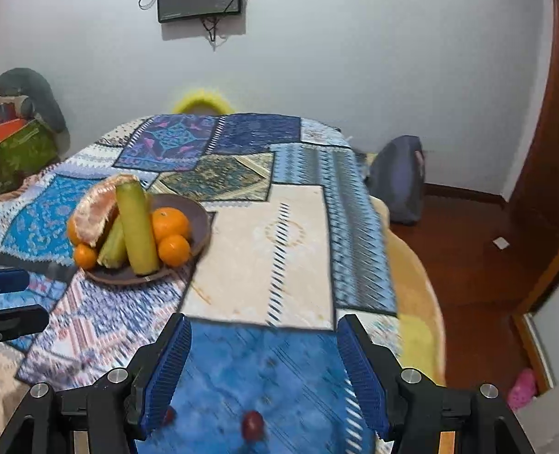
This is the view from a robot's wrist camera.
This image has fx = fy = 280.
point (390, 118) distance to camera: 1392mm
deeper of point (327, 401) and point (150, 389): Point (327, 401)
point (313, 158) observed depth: 572mm
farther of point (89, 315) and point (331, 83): Point (331, 83)
